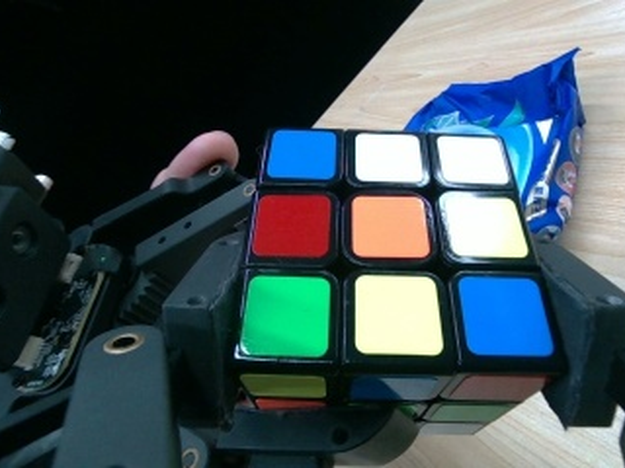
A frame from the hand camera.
Question: what depth is the cube near (385,229) at
In centimetres, please. Answer in JSON.
Answer: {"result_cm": 8.3}

Question: what depth is point (315,363) at
In centimetres, please. Answer in JSON.
Answer: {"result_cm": 6.9}

Question: what depth is point (516,162) at
In centimetres, please. Answer in JSON.
Answer: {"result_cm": 24.5}

Question: what depth is point (581,328) at
In centimetres, please. Answer in JSON.
Answer: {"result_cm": 6.7}

Question: what depth is point (26,135) at
In centimetres, please. Answer in JSON.
Answer: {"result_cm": 81.7}

Question: what depth is point (454,166) at
In centimetres, please. Answer in JSON.
Answer: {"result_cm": 9.6}

Question: Report the depth value at point (336,447). In centimetres, please. Answer in JSON.
Answer: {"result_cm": 8.4}

Question: 5.8 cm — is point (547,266) closer than that to the camera? Answer in JSON.
Answer: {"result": false}

